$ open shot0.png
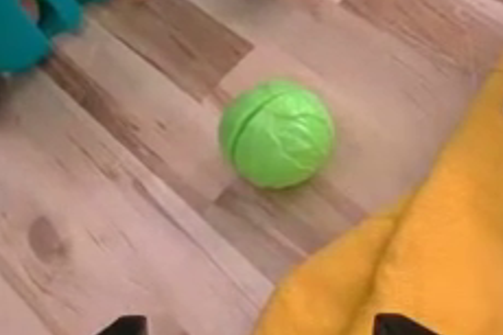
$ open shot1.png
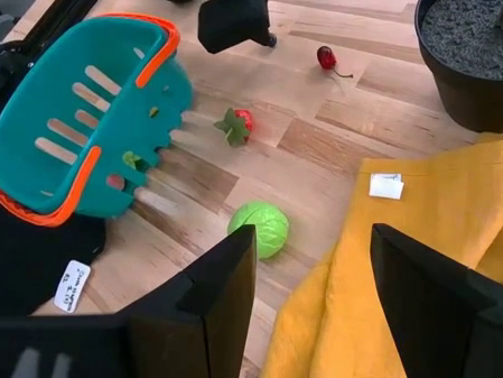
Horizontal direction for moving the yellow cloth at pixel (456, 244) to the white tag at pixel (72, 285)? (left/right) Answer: left
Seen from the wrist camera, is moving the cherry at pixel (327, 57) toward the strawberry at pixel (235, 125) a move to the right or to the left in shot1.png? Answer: left
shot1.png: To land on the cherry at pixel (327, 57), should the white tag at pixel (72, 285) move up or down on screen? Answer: up
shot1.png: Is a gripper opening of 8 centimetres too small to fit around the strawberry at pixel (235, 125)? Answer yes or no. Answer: no
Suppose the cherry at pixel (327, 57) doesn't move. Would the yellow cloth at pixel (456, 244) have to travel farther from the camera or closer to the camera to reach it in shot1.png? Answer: farther
